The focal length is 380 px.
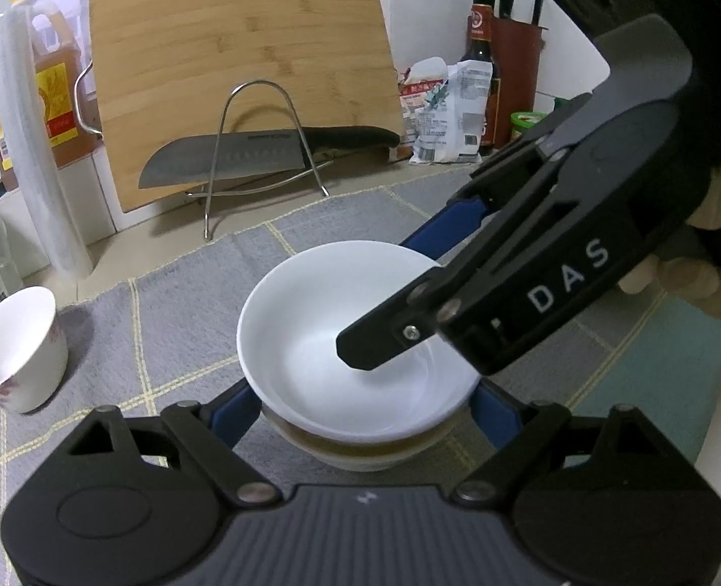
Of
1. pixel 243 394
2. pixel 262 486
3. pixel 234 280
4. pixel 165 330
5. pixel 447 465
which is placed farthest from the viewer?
pixel 234 280

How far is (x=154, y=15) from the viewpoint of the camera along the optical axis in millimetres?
261

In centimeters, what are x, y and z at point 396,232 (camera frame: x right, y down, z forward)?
(3.5, -6.0, 36.4)

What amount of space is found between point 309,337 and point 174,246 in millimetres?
260

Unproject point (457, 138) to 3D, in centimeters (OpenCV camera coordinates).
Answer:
(13.7, -21.7, 48.4)

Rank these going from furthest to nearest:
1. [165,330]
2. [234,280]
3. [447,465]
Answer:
[234,280] > [165,330] > [447,465]

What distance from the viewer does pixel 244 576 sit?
0.128 ft

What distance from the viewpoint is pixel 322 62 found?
37.4 cm

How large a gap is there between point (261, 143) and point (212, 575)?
0.38 metres

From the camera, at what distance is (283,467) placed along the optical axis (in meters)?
0.19

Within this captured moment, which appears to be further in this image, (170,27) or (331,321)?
(170,27)

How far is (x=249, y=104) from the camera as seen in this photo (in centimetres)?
34.7

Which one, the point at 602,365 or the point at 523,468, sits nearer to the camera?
the point at 523,468

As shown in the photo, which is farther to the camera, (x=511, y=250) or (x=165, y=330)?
(x=165, y=330)

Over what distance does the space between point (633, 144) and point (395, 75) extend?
0.44 meters

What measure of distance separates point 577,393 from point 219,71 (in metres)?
0.43

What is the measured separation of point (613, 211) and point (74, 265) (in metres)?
0.43

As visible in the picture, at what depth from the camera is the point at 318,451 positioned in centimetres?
12.5

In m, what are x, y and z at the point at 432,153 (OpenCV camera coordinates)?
(0.101, -0.196, 0.495)

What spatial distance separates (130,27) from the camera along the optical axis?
252mm

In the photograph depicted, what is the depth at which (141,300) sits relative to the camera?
0.960ft

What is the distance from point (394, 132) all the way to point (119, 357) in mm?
400

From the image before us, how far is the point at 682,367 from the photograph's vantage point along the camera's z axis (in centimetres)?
21.4
